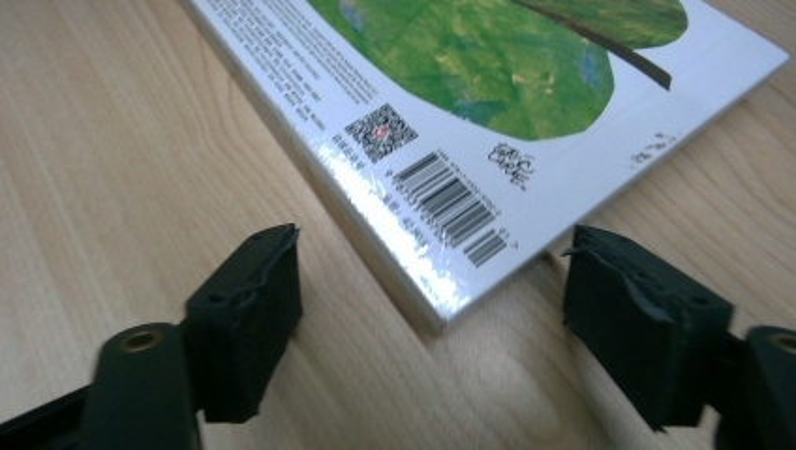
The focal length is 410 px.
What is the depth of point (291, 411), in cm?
9.6
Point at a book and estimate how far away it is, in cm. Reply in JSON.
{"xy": [472, 115], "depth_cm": 11.4}
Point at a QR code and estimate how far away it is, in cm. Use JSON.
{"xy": [380, 132], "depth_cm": 11.3}
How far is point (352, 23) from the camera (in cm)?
13.0
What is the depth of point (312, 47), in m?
0.13
